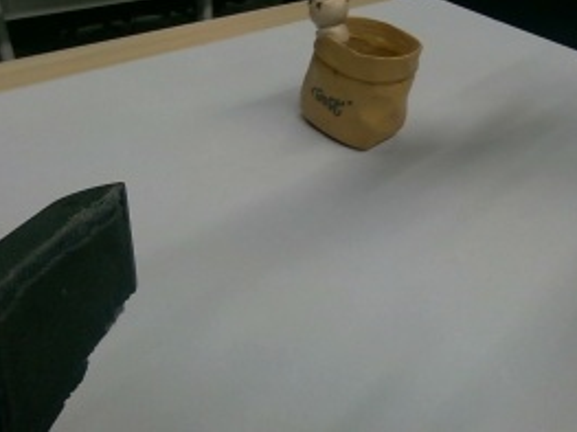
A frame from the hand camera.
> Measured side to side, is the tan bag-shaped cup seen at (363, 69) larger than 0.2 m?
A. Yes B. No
B
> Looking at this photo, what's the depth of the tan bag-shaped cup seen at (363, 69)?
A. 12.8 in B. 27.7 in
A
